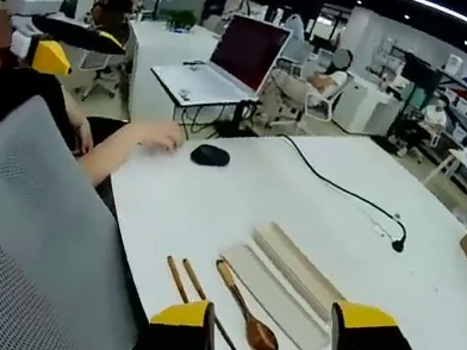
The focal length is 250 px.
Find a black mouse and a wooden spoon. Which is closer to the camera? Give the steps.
Black mouse: pixel (205, 155), depth ~ 60.7 cm
Wooden spoon: pixel (261, 337), depth ~ 32.5 cm
Compare the depths: 32.5 < 60.7
Closer to the camera: wooden spoon
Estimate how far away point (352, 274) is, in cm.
49.1
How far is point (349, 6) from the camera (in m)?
4.56
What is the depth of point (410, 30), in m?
4.32
